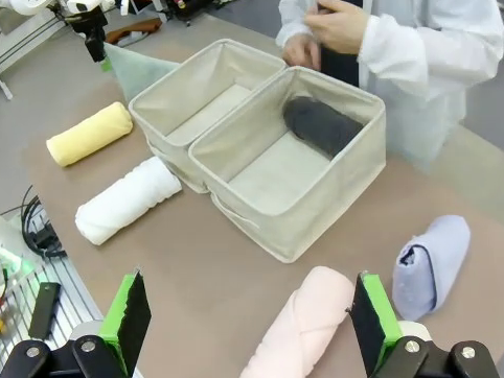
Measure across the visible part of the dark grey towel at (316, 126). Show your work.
Real size ≈ 8.2 cm
Edge pixels: (306, 143), (329, 107)
Apparent size = √((329 - 306)² + (143 - 107)²) = 43 px
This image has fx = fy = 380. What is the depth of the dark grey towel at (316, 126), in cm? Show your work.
Depth = focal length · real size / apparent size = 380 · 8.2 / 43 = 72.5 cm
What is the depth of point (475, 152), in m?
1.653
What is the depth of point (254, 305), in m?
0.580
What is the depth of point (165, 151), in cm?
71.5
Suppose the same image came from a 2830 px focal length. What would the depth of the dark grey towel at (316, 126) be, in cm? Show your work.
Depth = focal length · real size / apparent size = 2830 · 8.2 / 43 = 539.7 cm
